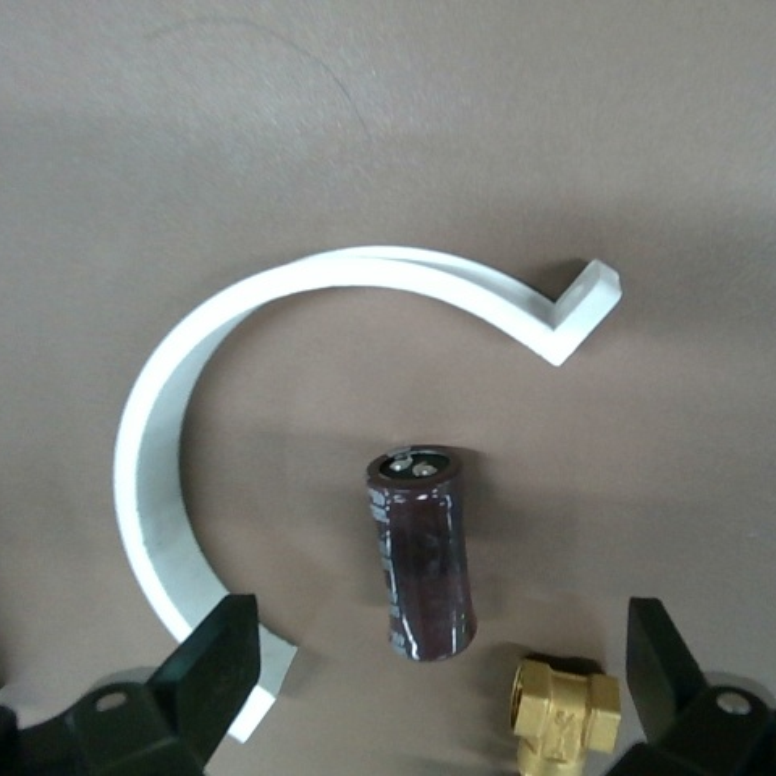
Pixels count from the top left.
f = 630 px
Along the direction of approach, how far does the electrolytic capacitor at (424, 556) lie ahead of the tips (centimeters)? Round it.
2 cm
